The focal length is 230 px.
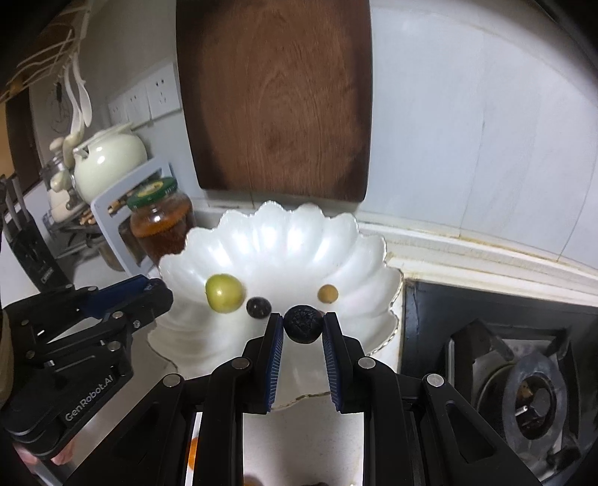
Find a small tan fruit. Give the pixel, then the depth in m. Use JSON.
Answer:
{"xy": [328, 294], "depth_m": 0.266}

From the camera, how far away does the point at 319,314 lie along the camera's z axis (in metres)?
0.122

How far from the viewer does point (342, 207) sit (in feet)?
1.094

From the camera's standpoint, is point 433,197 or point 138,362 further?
point 433,197

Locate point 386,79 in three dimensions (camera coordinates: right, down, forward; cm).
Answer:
(9.8, -20.7, 19.6)

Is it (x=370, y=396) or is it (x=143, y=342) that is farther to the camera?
(x=143, y=342)

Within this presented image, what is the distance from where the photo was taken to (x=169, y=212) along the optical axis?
27.0 cm

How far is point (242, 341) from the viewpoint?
24.2 centimetres

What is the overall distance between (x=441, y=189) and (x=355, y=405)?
0.298m

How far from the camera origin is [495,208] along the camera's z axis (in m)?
0.243

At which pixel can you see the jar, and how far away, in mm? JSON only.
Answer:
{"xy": [161, 221], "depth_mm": 265}

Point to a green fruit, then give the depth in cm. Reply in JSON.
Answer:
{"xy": [224, 292], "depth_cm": 24.8}

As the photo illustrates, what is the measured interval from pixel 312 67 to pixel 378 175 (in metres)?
0.165

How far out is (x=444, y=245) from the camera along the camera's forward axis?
0.299 m

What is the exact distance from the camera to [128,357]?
7.6cm

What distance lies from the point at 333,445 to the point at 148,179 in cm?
45.8

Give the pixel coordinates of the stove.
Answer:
[523,393]

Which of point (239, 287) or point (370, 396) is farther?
point (239, 287)

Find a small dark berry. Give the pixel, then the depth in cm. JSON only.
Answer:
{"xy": [259, 307], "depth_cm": 24.9}

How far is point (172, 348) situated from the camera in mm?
189

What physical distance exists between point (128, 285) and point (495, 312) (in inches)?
16.18

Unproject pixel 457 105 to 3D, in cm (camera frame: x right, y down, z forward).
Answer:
(18.5, -18.0, 18.3)
